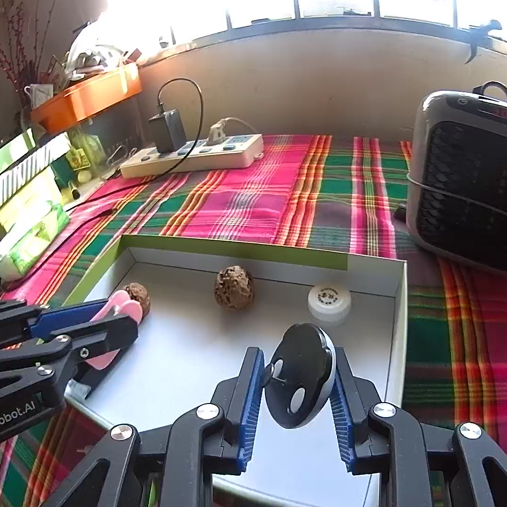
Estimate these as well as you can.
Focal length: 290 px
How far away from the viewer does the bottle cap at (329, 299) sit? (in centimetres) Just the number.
17.6
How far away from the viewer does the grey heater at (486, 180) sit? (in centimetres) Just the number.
15.1
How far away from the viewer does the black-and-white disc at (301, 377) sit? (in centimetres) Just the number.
9.9
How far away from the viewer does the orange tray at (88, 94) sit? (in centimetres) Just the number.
35.1
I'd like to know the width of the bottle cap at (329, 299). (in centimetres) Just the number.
2.7
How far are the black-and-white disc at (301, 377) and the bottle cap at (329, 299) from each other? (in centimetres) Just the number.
8.3
